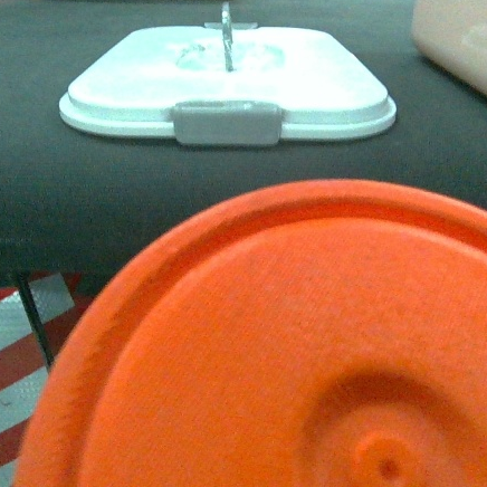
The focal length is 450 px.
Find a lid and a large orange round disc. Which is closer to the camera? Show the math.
Lid: at (106, 110), depth ≈ 27.1 cm
Large orange round disc: at (320, 333), depth ≈ 6.7 cm
Compare the depths: 6.7 < 27.1
Closer to the camera: large orange round disc
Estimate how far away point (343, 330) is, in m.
0.067
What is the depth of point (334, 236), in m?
0.074
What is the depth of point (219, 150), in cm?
27.1
